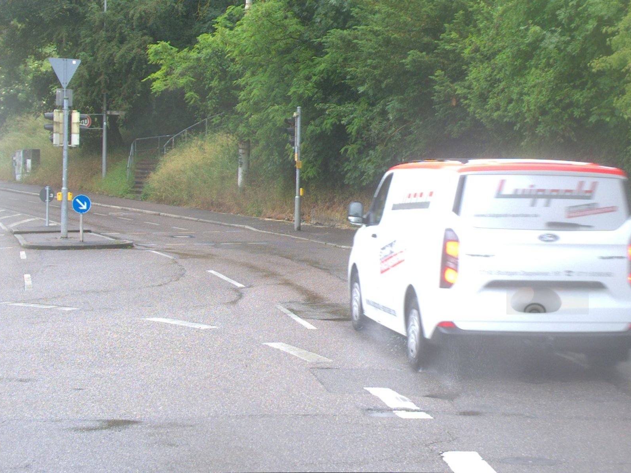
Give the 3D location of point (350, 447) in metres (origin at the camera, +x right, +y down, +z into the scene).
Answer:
(0.22, 1.34, 8.65)

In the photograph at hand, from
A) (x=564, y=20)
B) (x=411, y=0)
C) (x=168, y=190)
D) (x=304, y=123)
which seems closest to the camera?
(x=564, y=20)

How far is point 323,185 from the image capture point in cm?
4055

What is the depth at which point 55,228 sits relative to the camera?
3559cm

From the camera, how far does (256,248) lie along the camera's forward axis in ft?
103

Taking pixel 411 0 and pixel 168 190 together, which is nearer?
pixel 411 0

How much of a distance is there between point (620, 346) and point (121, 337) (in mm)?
6094

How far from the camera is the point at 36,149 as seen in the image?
213ft

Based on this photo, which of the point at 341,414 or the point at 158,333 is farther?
the point at 158,333

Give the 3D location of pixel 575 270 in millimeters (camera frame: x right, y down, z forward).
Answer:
(2106, 271, 10951)

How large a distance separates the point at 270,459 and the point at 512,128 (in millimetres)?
17703

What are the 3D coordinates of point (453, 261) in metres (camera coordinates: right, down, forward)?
(1.16, 0.21, 11.33)

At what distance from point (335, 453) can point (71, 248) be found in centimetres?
2206

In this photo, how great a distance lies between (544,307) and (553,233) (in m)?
0.61

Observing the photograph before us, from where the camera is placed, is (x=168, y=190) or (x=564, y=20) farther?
(x=168, y=190)

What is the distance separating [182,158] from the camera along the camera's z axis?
4977 cm

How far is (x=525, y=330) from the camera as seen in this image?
36.0ft

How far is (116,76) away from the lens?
53407mm

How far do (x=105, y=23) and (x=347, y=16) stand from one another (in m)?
21.5

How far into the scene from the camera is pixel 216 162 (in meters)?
47.9

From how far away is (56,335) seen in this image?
50.1 feet

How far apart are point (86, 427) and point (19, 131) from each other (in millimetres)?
61980

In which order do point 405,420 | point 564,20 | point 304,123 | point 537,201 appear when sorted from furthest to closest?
1. point 304,123
2. point 564,20
3. point 537,201
4. point 405,420
